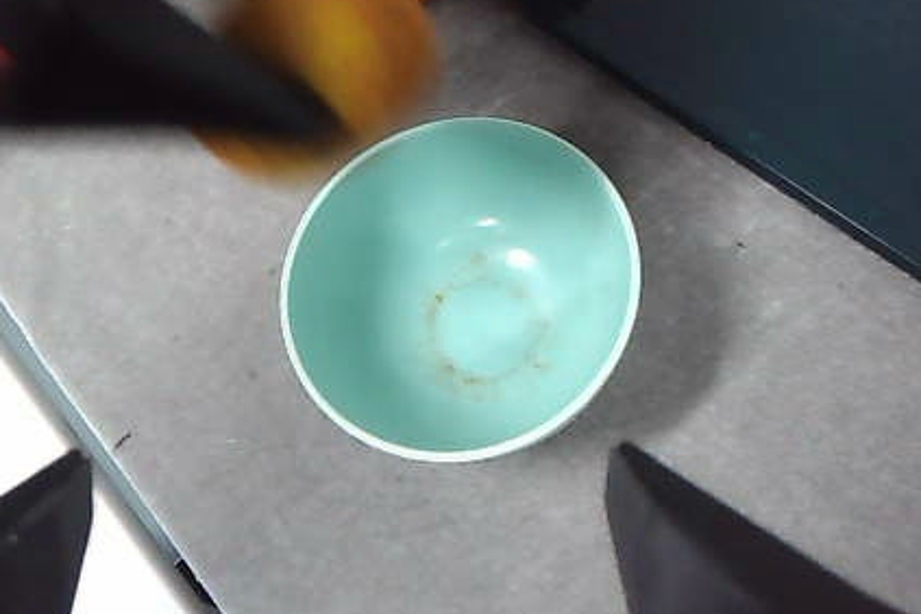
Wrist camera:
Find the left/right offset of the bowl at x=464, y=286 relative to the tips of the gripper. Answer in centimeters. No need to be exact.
Right by 4 cm
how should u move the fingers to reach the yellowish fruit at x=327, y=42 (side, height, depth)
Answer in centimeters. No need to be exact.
Left by 1 cm / up by 4 cm / forward by 10 cm
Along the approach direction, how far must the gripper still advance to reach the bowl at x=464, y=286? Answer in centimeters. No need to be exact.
24 cm
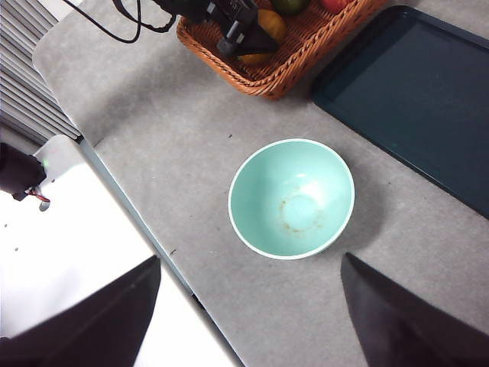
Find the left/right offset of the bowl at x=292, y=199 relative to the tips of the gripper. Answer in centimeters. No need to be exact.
Right by 5 cm
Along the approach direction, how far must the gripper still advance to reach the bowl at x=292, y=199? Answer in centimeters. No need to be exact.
24 cm
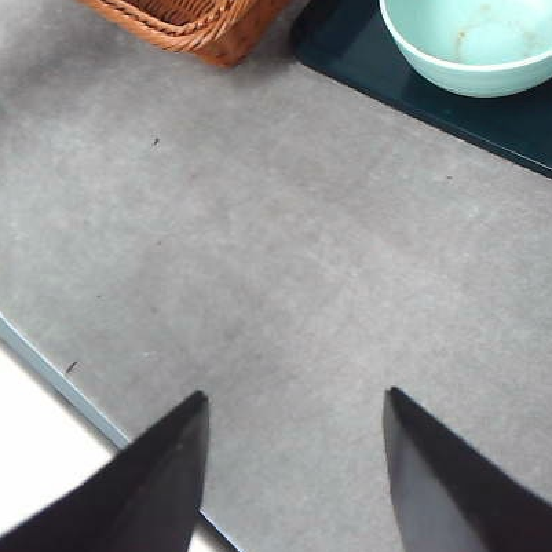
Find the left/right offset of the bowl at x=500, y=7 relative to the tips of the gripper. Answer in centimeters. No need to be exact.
Right by 13 cm
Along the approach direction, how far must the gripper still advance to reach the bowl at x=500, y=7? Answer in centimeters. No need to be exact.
30 cm
